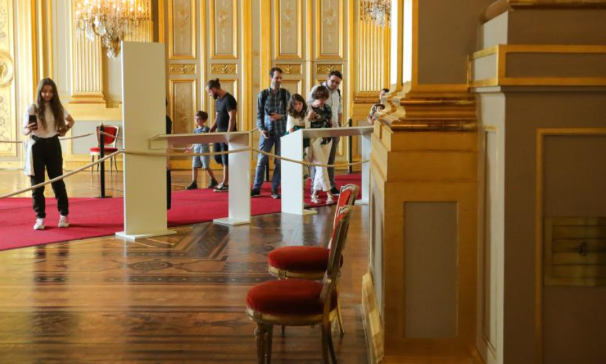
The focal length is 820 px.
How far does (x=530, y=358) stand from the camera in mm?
2571

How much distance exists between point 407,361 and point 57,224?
5760 mm

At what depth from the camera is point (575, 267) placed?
2.53m

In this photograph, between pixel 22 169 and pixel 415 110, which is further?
pixel 22 169

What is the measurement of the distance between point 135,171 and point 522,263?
4.98m

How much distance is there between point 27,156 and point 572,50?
243 inches

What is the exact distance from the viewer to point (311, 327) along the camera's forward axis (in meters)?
4.40

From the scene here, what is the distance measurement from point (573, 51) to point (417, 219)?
2.98 feet

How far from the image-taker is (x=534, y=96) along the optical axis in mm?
2484

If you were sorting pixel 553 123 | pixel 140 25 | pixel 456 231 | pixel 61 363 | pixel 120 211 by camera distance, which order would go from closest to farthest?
1. pixel 553 123
2. pixel 456 231
3. pixel 61 363
4. pixel 120 211
5. pixel 140 25

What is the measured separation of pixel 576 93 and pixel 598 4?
0.27m

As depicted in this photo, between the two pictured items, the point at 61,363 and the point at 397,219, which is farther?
the point at 61,363

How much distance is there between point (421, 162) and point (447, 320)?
605 mm

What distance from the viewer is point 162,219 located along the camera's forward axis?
736 cm

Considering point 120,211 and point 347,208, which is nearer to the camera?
point 347,208

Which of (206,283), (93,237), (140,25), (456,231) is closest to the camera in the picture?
(456,231)

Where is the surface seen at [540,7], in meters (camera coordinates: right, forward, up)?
(0.72, 2.47, 0.53)

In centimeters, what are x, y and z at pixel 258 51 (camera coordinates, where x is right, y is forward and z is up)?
(-75, 1382, 220)

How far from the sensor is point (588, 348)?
255 centimetres

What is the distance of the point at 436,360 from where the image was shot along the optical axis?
10.1ft

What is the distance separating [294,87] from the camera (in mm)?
13815

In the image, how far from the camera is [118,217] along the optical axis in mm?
8508

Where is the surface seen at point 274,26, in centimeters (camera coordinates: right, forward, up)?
(-48, 1375, 262)
